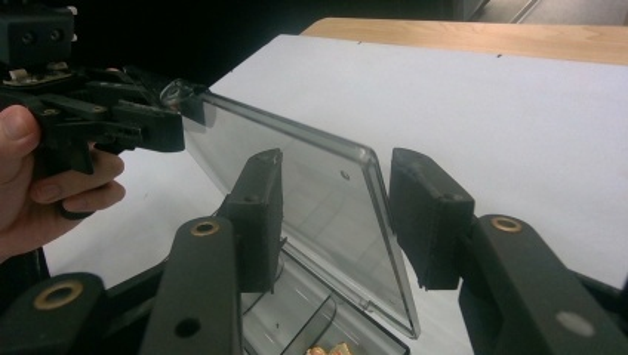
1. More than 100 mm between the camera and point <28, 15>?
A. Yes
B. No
A.
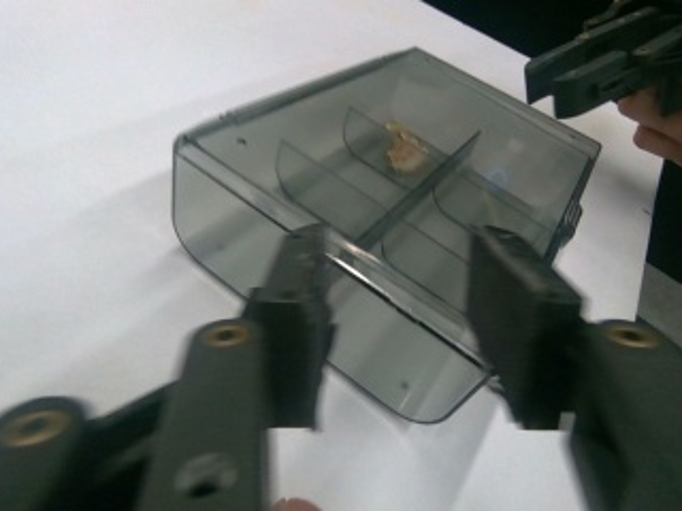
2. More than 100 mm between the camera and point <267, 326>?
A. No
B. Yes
A.
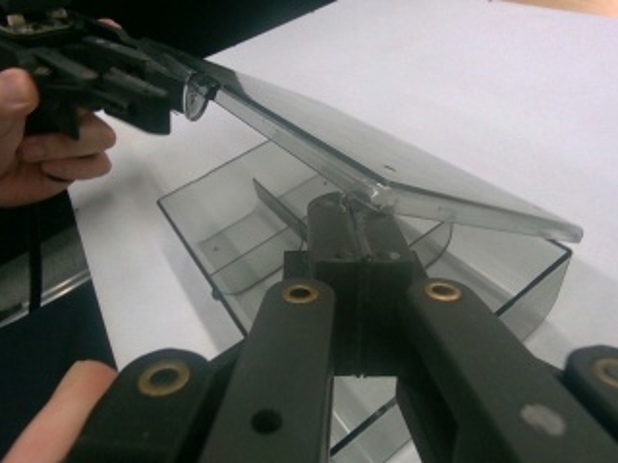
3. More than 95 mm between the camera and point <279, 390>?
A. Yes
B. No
B.
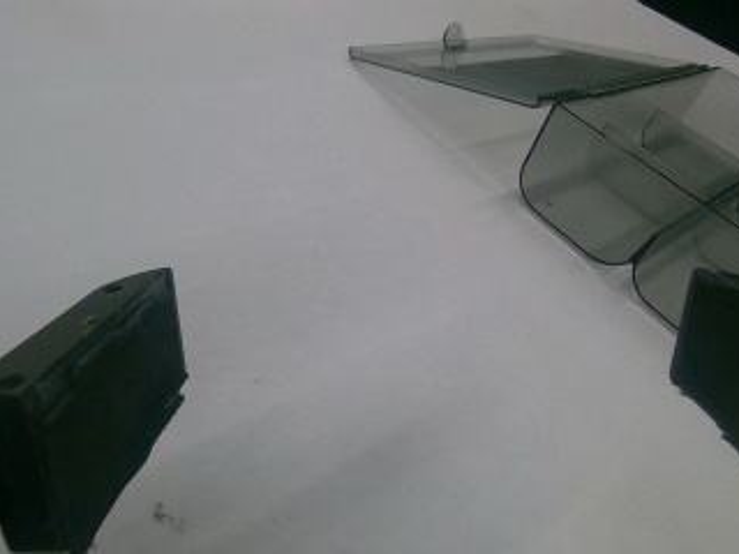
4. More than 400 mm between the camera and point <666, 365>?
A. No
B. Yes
A.
